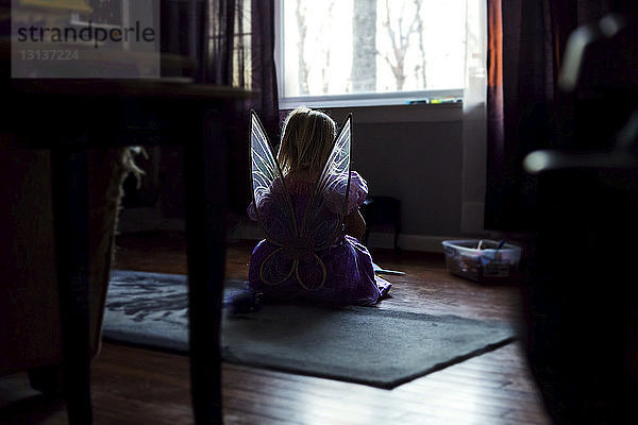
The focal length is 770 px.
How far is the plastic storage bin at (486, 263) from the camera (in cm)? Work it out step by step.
Edges: (445, 261), (521, 259)
Physical size ≈ 31.2 cm
Size in the image = √((521 - 445)² + (261 - 259)²) = 76 px
Distance from the camera = focal length × physical size / size in the image = 770 × 31.2 / 76 = 316.1 cm
